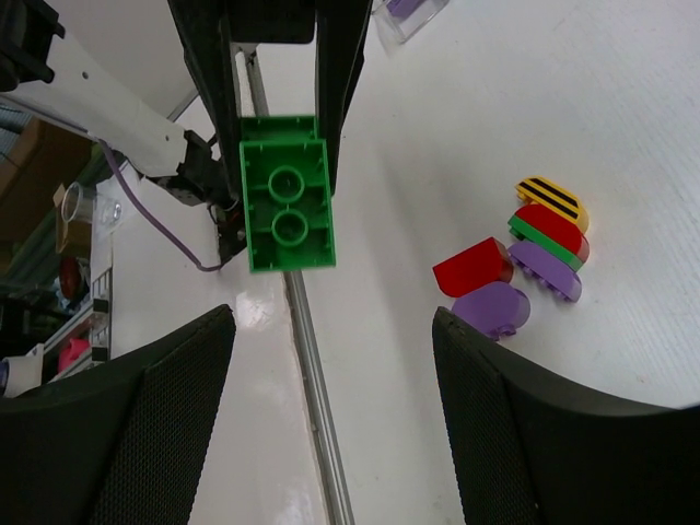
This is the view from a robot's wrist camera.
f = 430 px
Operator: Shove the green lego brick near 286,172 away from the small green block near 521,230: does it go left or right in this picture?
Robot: Left.
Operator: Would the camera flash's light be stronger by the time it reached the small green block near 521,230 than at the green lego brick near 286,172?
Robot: No.
